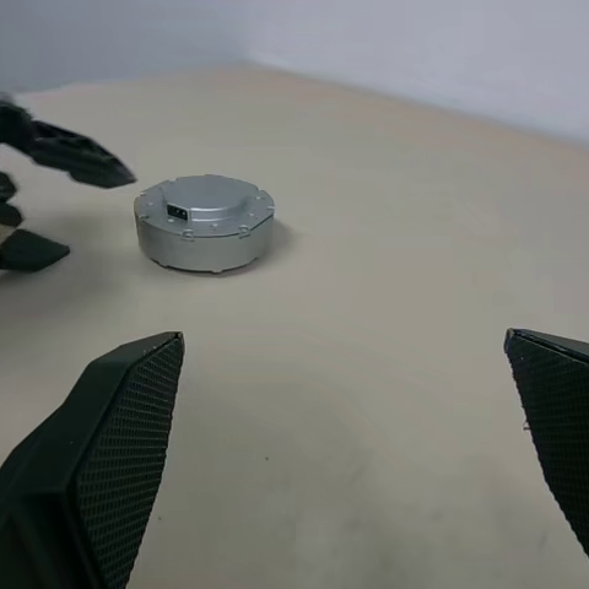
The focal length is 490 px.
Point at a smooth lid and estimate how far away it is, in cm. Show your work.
Position in the image: (204, 195)
Edge pixels: (136, 223), (273, 223)
Size in pixels = 273 − 136 = 137 px
Real size ≈ 8.6 cm
Depth = focal length × real size / size in pixels = 490 × 8.6 / 137 = 30.8 cm
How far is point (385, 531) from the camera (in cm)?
17.7
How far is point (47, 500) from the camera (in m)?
0.056
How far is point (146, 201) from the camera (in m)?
0.314
